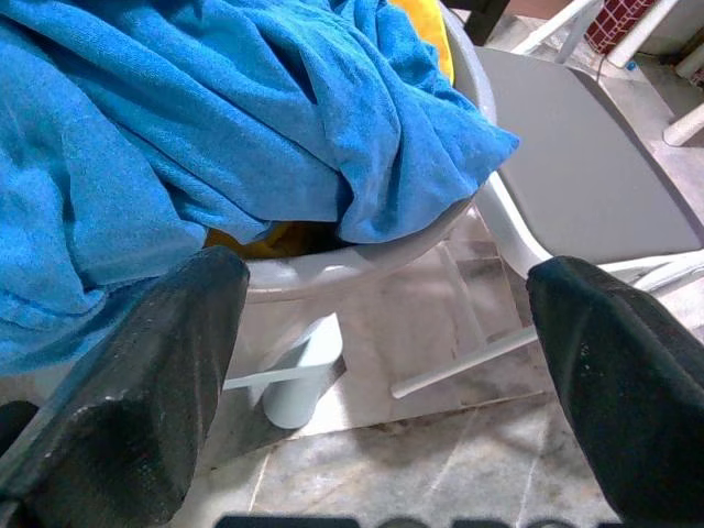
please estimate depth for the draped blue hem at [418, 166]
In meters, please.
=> 0.174
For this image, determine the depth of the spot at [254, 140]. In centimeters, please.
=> 13.7
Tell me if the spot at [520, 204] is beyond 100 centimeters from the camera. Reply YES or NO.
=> NO.
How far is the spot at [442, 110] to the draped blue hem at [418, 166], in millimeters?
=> 36
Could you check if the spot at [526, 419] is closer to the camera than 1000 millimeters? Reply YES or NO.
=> YES.
